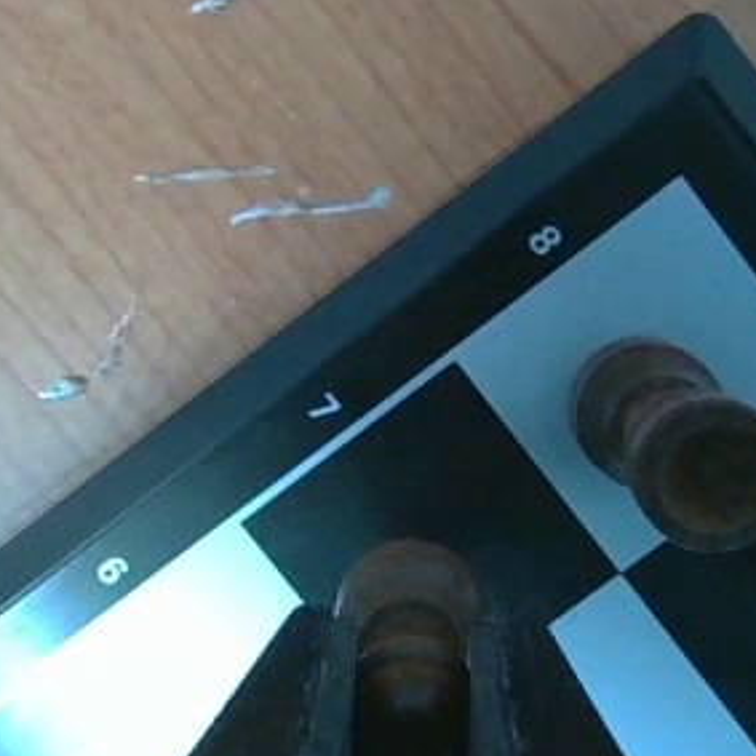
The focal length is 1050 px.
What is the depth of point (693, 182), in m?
0.117
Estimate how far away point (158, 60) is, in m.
0.134
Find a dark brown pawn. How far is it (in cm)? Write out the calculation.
Position in the image: (706, 466)
Edge pixels: (634, 491), (730, 395)
Apparent size = sqrt((730 - 634)^2 + (491 - 395)^2) = 136 px
True size ≈ 1.2 cm
Distance = focal length * true size / apparent size = 1050 * 1.2 / 136 = 9.3 cm
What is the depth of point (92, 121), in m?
0.134
